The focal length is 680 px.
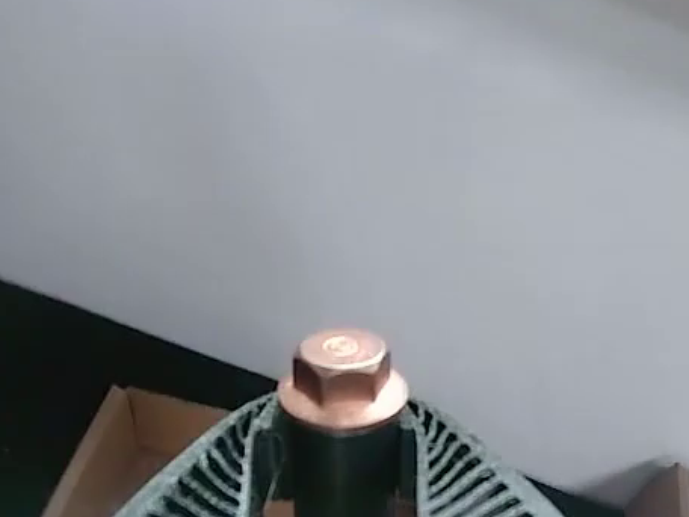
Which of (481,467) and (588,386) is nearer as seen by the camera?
(481,467)

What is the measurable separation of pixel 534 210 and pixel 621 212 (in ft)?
0.107

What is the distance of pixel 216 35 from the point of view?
0.842ft

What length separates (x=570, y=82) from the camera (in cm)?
22.9

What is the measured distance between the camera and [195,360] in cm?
34.4

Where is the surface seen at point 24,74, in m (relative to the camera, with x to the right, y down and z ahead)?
(-0.129, -0.074, 0.292)

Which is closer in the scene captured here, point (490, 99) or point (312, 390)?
point (312, 390)

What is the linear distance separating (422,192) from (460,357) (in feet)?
0.296

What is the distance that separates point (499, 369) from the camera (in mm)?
316

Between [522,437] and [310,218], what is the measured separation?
15.8 centimetres

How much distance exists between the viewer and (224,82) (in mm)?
267

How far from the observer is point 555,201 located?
25.7 centimetres

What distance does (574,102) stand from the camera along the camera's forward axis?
23.3cm

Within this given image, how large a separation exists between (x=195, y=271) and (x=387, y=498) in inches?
8.95

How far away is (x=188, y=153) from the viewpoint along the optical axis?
29.2 cm

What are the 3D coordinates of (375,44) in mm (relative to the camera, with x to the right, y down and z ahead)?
(11, -74, 241)

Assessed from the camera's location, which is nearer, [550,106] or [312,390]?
[312,390]

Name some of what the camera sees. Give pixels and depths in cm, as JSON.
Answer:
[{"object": "sleeved bolt", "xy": [337, 369], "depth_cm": 11.5}]
